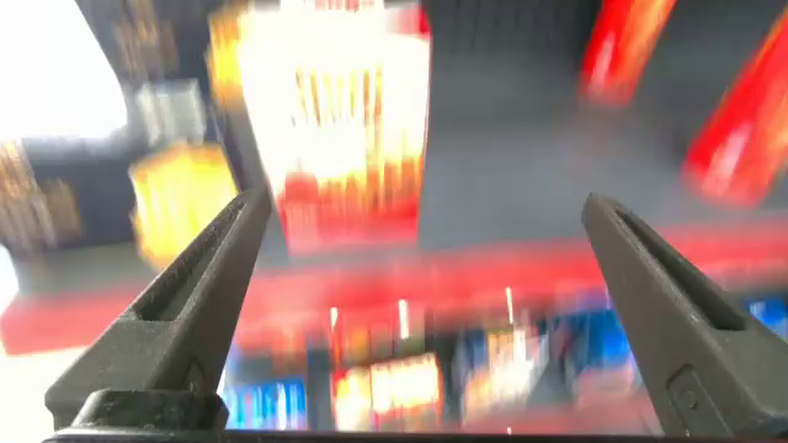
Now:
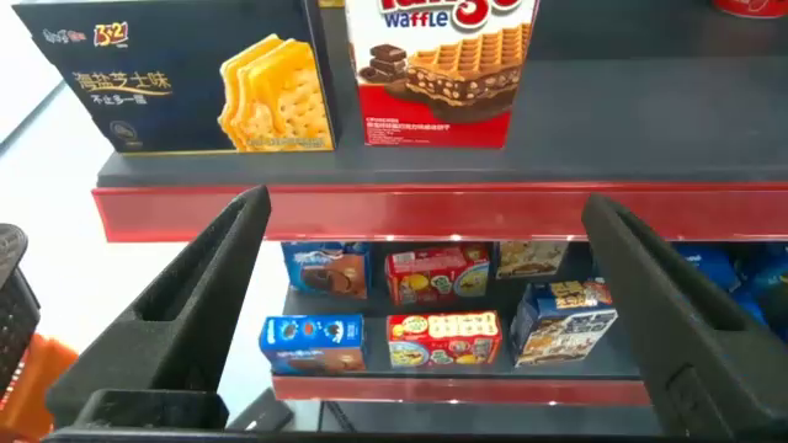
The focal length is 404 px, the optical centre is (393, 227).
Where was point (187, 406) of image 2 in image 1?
on the gripper
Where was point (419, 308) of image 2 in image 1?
[360, 367]
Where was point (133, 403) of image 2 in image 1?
on the gripper
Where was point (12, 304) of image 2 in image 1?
out of view
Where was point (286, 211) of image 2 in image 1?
hidden
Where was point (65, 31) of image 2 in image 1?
out of view
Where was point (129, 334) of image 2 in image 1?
on the gripper
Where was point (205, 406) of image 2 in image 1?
on the gripper
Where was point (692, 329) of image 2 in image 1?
on the gripper
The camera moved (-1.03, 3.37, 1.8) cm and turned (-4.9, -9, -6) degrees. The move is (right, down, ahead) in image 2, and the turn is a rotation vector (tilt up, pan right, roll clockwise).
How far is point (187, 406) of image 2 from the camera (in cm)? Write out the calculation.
In image 1: it moves with the camera, so can't triangulate
Estimated depth ≈ 6.7 cm
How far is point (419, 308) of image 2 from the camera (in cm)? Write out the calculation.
In image 1: (360, 367)
Lens distortion: small
Corrected for the turn = (360, 367) rotated by (4.9, 9, 6) degrees = (411, 328)
Disparity in y = 328 - 308 = 20 px
Pixels from centre = 328 - 227 = 101 px
Depth = (focal length · move down - pixels from centre · move ahead) / disparity = (404 · 3.37 - 101 · 1.8) / 20 = (1361.48 - 181.8) / 20 = 1179.68 / 20 = 59.0 cm
